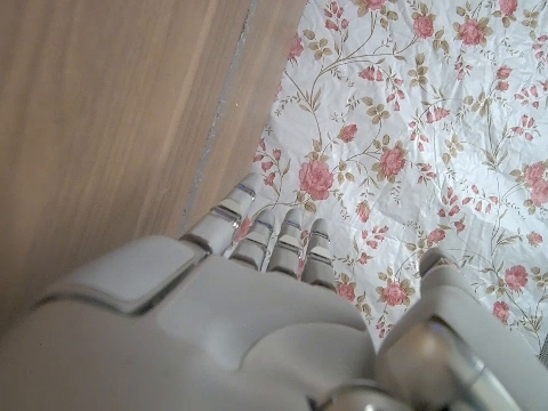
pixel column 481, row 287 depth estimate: 550 mm
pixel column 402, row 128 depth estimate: 547 mm
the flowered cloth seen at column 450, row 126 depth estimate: 546 mm
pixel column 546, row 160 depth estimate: 532 mm
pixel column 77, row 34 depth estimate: 123 mm
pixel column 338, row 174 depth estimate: 560 mm
